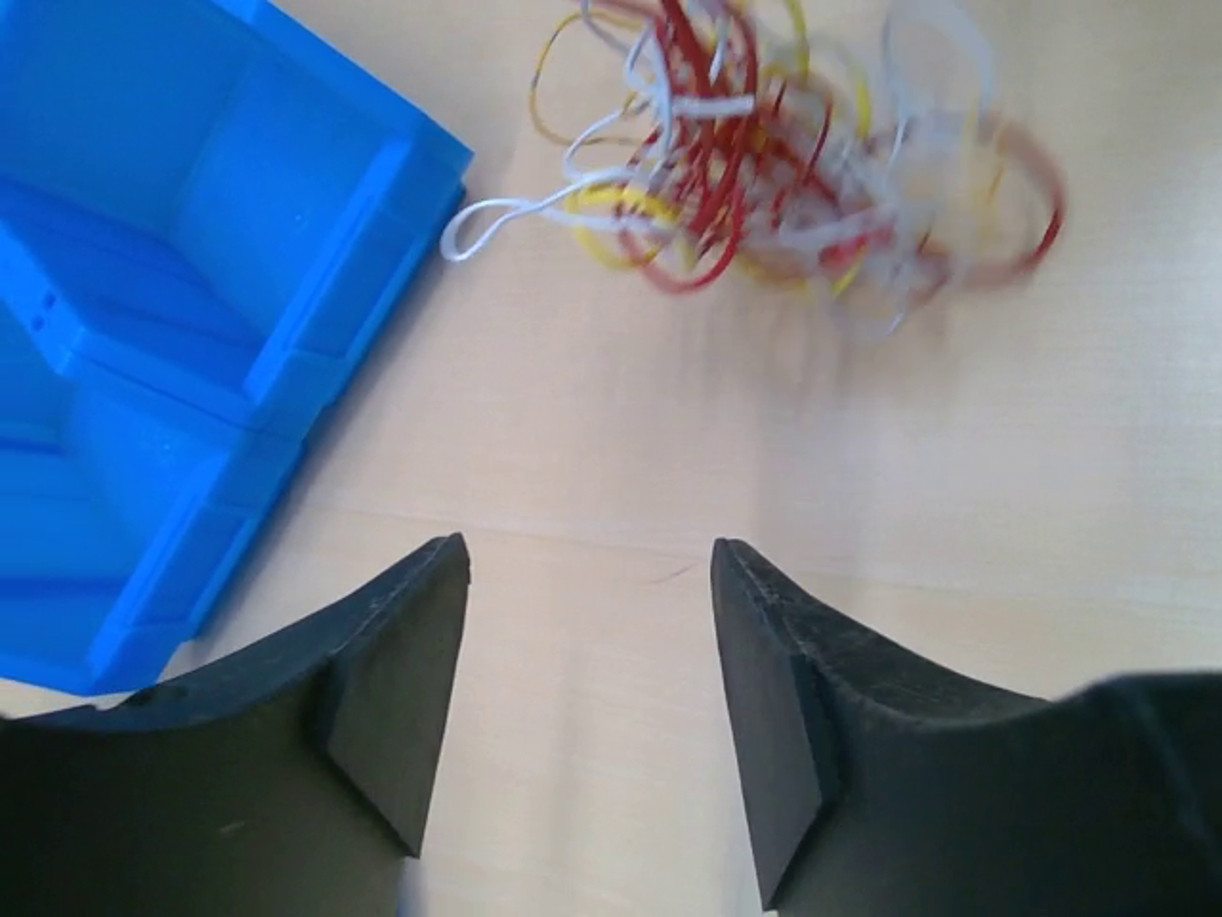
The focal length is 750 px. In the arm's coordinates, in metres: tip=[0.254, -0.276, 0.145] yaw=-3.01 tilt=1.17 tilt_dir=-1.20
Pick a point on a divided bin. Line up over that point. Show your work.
Divided bin: pixel (226, 201)
Spot straight below the gripper: (778, 584)
Offset right in the image ≈ -0.307 m
Offset up in the image ≈ 0.230 m
Image right, in the arm's axes = (cos(yaw), sin(yaw)) = (cos(-3.01), sin(-3.01)) = (-0.991, -0.131)
Image up, in the arm's axes = (-sin(yaw), cos(yaw)) = (0.131, -0.991)
Move = offset right * image right + offset up * image up = -0.307 * (-0.991, -0.131) + 0.230 * (0.131, -0.991) = (0.334, -0.188) m
Target = tip + move = (0.254, -0.276) + (0.334, -0.188) = (0.588, -0.464) m
Length of the move = sqrt(0.334^2 + (-0.188)^2) = 0.383 m
Lined up before the move (within 0.02 m)? 0.383 >= 0.02, so no
